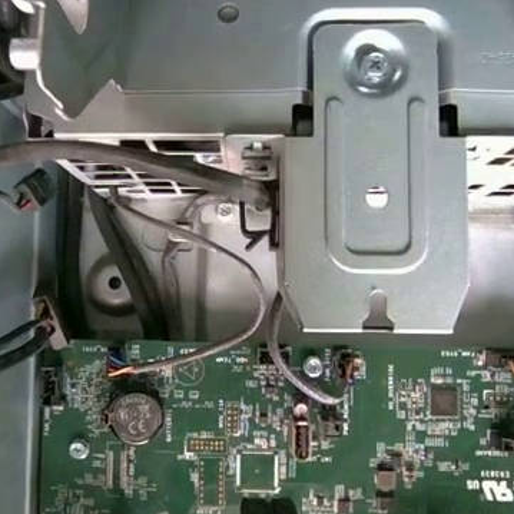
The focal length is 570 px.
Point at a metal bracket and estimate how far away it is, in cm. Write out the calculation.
Pixel: (374, 188)
Edges: (374, 26), (374, 330)
Span in the image = 330 - 26 = 304 px
Real span ≈ 8.2 cm
Distance from the camera = focal length × real span / span in the image = 570 × 8.2 / 304 = 15.4 cm
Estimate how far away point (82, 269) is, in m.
0.251
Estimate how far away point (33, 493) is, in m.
0.228
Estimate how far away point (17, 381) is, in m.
0.216
